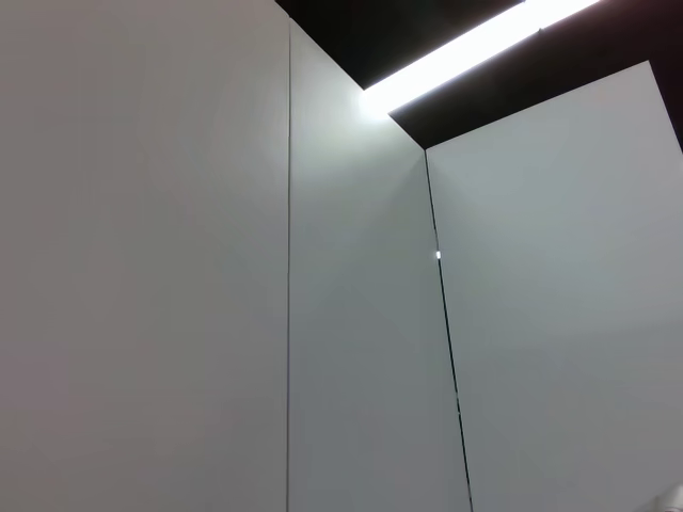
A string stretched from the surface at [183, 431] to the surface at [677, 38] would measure 2.44 meters.
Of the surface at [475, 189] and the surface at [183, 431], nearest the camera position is the surface at [183, 431].
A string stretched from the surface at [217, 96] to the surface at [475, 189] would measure 0.59 meters.
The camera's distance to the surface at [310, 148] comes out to 0.82 meters.
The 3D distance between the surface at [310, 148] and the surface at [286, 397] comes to 0.33 meters.
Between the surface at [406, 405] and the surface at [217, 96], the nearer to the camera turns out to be the surface at [217, 96].
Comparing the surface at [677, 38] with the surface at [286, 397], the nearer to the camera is the surface at [286, 397].
